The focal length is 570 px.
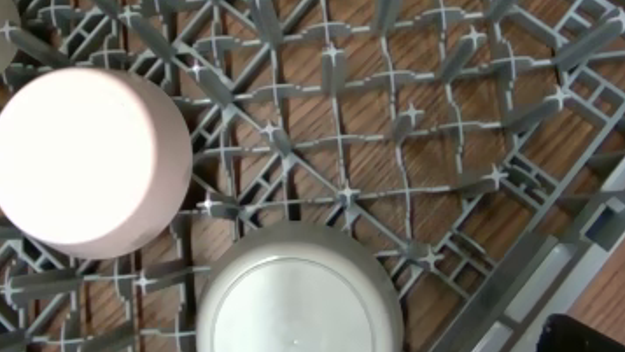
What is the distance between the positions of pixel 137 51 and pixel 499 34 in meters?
0.246

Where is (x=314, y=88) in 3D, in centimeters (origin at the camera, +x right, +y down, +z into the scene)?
(0.1, -5.9, 37.7)

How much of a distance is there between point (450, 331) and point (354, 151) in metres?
0.126

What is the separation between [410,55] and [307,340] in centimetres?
20.3

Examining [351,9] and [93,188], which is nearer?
[93,188]

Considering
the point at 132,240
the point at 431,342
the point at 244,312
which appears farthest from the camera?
the point at 431,342

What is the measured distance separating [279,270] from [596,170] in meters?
0.213

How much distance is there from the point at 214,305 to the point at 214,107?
144 millimetres

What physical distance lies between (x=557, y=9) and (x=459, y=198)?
14.1 centimetres

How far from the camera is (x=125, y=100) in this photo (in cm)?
30.2

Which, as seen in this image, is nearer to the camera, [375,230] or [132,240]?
[132,240]

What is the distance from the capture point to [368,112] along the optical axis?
385mm

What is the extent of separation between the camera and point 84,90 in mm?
302

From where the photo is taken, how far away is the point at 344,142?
1.246 feet

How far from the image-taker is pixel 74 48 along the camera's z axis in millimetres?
388

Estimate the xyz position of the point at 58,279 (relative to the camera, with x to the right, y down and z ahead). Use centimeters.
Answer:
(-16.2, 6.6, 35.3)

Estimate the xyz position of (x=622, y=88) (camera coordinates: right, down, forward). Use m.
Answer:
(0.195, -0.056, 0.373)

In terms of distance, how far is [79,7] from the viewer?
394 millimetres

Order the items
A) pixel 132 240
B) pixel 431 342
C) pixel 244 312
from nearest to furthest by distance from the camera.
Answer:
pixel 244 312
pixel 132 240
pixel 431 342

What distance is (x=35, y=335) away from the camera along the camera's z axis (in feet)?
1.219

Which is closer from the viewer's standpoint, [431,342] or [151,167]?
[151,167]

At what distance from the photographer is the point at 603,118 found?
0.368m

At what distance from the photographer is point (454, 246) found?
14.49 inches
